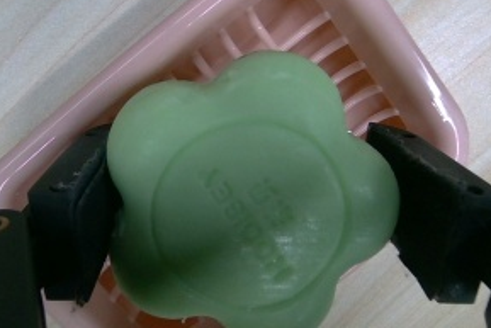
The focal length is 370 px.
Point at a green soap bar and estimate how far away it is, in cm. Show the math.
Location: (259, 191)
Opposite edges: (121, 192), (397, 187)
Span in pixels = sqrt((397 - 121)^2 + (192 - 187)^2) = 276 px
Real span ≈ 5.7 cm
Distance from the camera = focal length * real span / span in pixels = 370 * 5.7 / 276 = 7.6 cm
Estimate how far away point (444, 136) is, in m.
0.101
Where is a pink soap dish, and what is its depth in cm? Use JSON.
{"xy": [296, 0], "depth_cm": 11.6}
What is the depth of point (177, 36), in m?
0.094
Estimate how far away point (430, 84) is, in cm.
10.0
